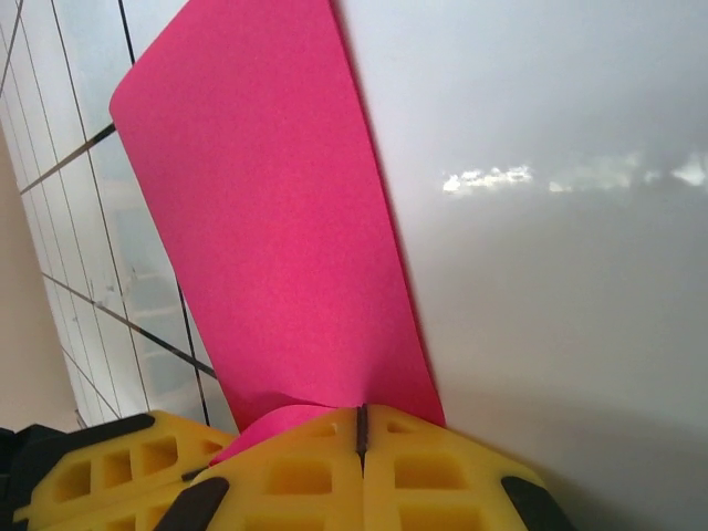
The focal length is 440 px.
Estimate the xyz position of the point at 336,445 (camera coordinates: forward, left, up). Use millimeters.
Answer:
(73, 3, -29)

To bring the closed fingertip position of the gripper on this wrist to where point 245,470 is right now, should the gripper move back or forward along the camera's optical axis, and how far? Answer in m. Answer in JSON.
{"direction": "back", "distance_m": 0.028}

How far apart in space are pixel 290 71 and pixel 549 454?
0.081 meters

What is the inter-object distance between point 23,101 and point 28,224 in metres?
0.270

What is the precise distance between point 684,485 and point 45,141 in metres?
0.400

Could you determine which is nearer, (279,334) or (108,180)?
(279,334)

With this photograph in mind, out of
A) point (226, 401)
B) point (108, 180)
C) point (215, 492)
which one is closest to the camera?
point (215, 492)

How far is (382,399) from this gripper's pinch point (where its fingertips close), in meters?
0.009

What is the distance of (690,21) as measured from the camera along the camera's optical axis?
43 mm

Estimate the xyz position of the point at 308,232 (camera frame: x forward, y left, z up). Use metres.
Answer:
(0.095, 0.010, 0.008)

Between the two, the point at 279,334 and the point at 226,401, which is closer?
the point at 279,334

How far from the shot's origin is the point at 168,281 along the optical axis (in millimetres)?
180

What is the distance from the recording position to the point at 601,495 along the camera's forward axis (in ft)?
0.197

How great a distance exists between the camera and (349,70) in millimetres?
76

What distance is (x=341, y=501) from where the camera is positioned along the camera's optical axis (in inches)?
2.26

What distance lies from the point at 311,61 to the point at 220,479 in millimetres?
73

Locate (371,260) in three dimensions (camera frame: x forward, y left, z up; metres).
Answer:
(0.083, -0.003, 0.002)

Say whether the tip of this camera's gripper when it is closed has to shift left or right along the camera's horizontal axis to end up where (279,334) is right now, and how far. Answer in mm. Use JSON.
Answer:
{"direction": "left", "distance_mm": 22}

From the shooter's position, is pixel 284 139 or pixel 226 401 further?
pixel 226 401

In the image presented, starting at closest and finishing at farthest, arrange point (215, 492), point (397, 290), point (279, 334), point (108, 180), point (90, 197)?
point (215, 492) < point (397, 290) < point (279, 334) < point (108, 180) < point (90, 197)

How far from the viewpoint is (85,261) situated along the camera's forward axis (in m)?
0.311

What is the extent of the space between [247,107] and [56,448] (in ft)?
0.389

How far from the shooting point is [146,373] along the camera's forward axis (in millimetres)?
248

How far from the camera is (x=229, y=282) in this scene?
0.129 m

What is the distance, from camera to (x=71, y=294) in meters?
0.399

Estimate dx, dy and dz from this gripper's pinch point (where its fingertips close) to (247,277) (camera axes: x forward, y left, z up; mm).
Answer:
(27, 31, 33)

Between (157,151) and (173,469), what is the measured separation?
0.096m
